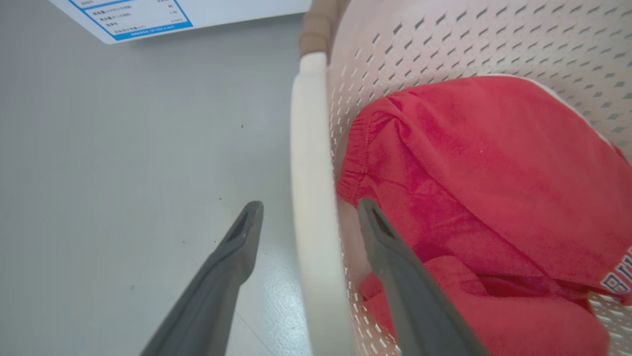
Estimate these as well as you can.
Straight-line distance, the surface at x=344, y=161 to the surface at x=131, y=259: 19.8 cm.
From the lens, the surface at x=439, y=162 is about 17.9 cm away.
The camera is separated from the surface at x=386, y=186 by 19.0 cm.
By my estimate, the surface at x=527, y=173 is 17.0 cm from the camera.
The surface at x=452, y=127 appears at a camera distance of 18.5 cm.
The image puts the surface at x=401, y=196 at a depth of 18.7 cm.
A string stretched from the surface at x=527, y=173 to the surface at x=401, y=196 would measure 8.9 cm.
